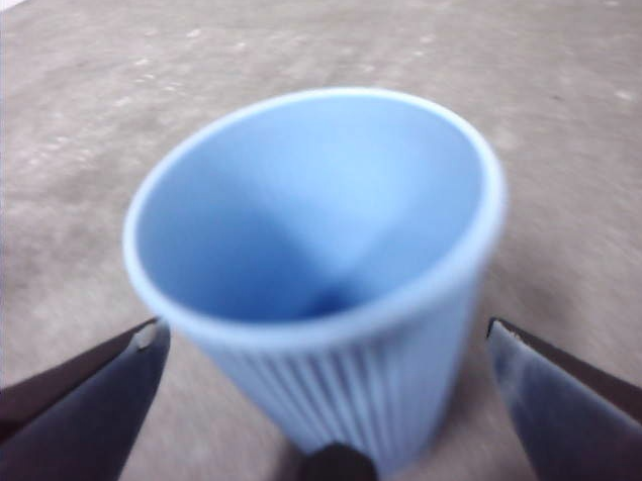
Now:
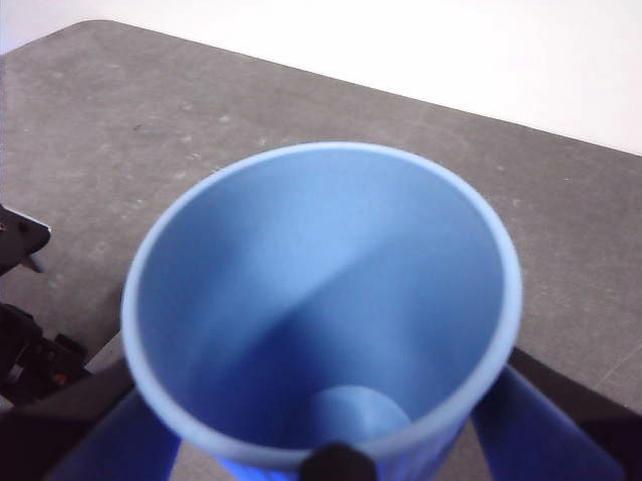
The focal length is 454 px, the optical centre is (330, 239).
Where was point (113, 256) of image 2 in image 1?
[2, 213]
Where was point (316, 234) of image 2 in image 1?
out of view
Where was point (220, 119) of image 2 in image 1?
[189, 35]
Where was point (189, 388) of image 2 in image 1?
on the gripper
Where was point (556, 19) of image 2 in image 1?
out of view
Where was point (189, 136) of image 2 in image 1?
[144, 60]
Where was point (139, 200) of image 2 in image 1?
[59, 139]
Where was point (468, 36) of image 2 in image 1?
out of view
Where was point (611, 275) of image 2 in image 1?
out of view
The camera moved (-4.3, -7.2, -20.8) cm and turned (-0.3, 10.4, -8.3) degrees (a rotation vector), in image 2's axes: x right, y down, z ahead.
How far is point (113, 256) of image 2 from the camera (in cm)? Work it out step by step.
Match in image 1: (2, 213)
Lens distortion: small
Without the rotation = (2, 213) rotated by (0.3, -10.4, 8.3) degrees = (-135, 144)
Shift in x = -135 - 113 = -248 px
Pixels from centre = -135 - 330 = -465 px
Depth = (focal length · move right - pixels from centre · move ahead) / shift = (454 · (-4.3) - (-465) · (-20.8)) / (-248) = (-1952.2 - 9672) / (-248) = -11624.2 / (-248) = 46.9 cm
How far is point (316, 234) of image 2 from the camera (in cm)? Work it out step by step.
Match in image 1: out of view, so can't triangulate
Depth by eye ≈ 12.9 cm
